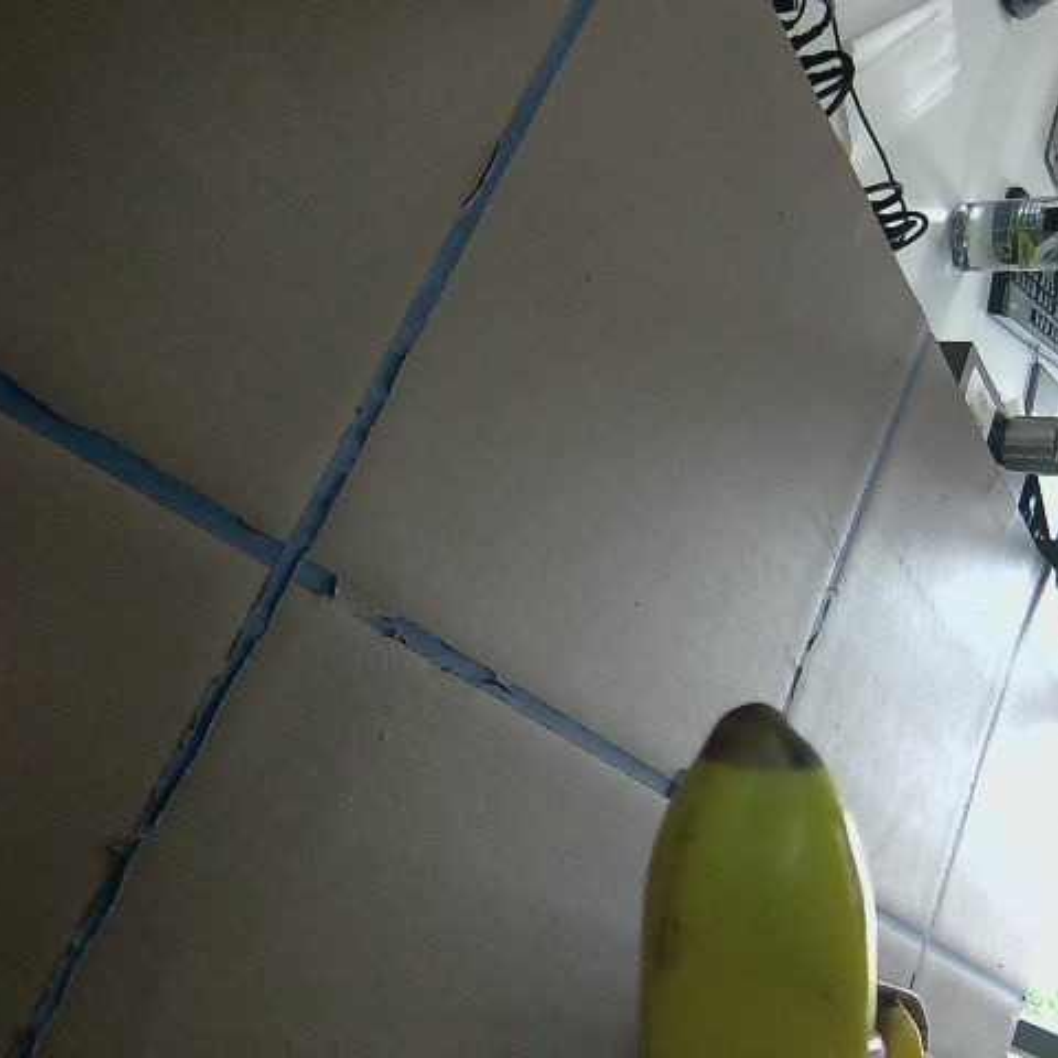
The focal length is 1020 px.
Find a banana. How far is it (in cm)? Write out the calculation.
Location: (761, 920)
Endpoints: (646, 881), (865, 881)
Apparent size = 865 − 646 = 219 px
Actual size ≈ 3.2 cm
Depth = focal length × actual size ÷ apparent size = 1020 × 3.2 ÷ 219 = 14.9 cm
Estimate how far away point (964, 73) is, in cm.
99.1
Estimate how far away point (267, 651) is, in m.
0.372
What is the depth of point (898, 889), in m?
0.864
